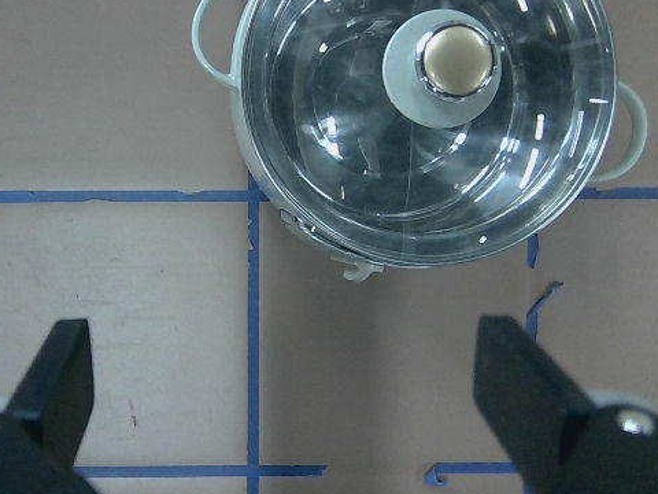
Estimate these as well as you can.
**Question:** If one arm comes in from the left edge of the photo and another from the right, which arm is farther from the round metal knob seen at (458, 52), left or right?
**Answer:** left

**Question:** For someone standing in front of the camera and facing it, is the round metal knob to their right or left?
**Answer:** left

